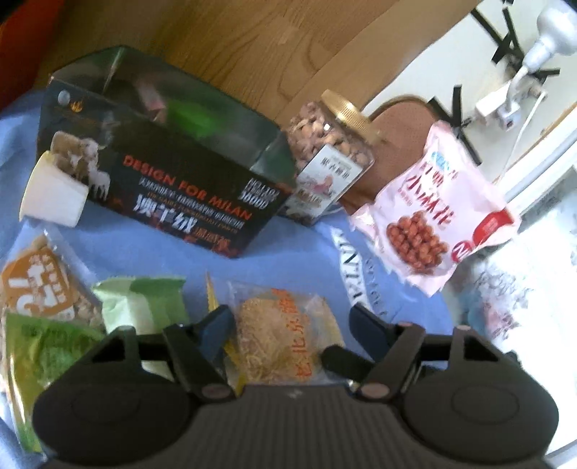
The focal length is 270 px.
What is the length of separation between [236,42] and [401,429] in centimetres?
34.1

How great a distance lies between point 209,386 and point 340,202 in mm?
411

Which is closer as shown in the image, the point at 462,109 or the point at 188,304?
the point at 188,304

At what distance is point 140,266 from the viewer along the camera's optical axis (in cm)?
16.2

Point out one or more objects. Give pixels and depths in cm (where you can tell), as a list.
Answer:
- noodle packet [281, 336]
- black box [162, 173]: 15.6 cm

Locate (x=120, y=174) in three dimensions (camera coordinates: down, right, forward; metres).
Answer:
(-0.050, -0.118, 0.149)

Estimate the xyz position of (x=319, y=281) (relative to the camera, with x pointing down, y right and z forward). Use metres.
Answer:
(0.037, 0.027, 0.287)

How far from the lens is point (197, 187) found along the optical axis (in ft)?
0.553

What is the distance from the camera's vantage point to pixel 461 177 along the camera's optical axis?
340mm

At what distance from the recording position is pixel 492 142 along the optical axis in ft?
1.338

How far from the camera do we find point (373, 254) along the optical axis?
0.401 metres

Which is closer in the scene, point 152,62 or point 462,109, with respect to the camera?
point 152,62

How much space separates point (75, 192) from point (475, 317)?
744mm

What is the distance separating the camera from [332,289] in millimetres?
295

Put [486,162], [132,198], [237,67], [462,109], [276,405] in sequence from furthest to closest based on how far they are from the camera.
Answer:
[486,162]
[462,109]
[237,67]
[132,198]
[276,405]

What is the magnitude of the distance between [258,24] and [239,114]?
114 mm

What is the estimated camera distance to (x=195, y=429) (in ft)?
0.146

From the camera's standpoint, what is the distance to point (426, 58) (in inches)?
10.76
